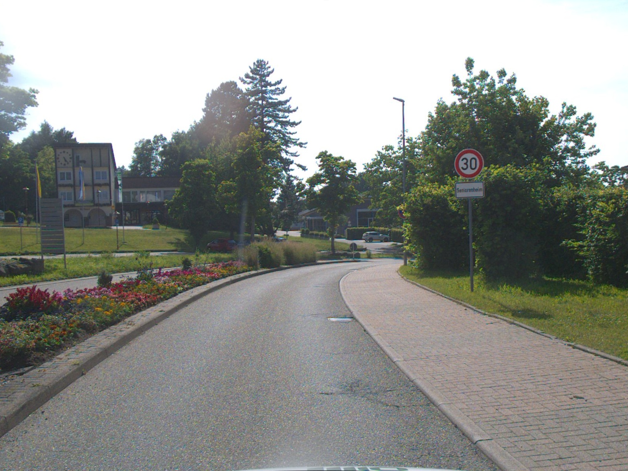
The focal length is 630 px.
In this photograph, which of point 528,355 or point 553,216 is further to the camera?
point 553,216

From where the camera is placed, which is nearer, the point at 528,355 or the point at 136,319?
the point at 528,355

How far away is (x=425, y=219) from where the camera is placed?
72.3ft

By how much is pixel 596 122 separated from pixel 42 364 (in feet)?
82.3

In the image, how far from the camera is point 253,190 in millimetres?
45238

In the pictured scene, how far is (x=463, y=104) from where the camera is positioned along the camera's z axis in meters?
27.8

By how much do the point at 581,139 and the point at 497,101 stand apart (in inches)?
156

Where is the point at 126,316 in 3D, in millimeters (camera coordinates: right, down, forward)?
(-3156, 1306, 10709)

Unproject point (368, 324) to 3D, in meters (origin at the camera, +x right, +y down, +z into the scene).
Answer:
(0.94, 1.45, 10.86)

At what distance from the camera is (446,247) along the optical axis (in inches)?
881

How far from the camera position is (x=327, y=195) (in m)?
59.2

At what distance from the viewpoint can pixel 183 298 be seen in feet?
48.0

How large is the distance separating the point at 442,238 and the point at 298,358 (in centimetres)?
1520

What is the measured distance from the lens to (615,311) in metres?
10.3

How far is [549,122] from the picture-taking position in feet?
91.2

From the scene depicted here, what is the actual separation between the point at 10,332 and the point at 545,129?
82.0ft

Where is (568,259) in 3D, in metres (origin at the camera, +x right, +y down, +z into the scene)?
(7.15, 0.65, 17.72)

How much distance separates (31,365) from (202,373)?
1824 mm

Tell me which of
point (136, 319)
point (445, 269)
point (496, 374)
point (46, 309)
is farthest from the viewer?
point (445, 269)

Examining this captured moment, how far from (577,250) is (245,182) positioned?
29.7 meters

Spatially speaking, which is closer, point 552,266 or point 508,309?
point 508,309

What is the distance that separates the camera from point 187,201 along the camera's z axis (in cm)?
6689

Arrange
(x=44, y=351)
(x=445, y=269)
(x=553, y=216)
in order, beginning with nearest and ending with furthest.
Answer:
1. (x=44, y=351)
2. (x=553, y=216)
3. (x=445, y=269)
